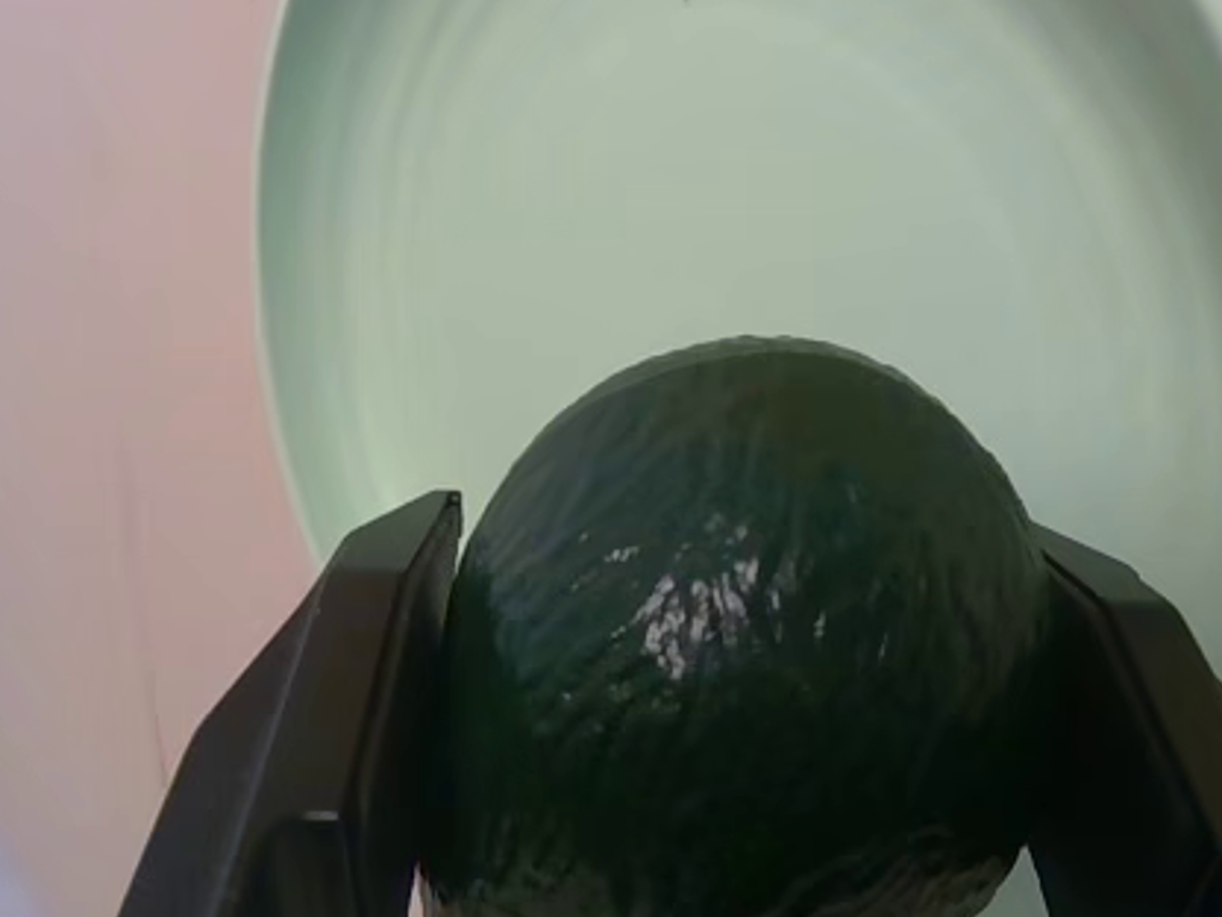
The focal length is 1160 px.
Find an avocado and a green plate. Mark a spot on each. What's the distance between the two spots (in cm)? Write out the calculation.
Avocado: at (738, 745), depth ≈ 8.5 cm
Green plate: at (662, 60), depth ≈ 16.9 cm
Offset in the image plane ≈ 8.1 cm
Depth offset = 16.9 − 8.5 = 8.4 cm
Total distance = √(offset in the image plane² + depth offset²) = √(8.1² + 8.4²) = 11.7 cm
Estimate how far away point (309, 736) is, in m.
0.08
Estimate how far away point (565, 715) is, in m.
0.09
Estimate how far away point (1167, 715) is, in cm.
8.8
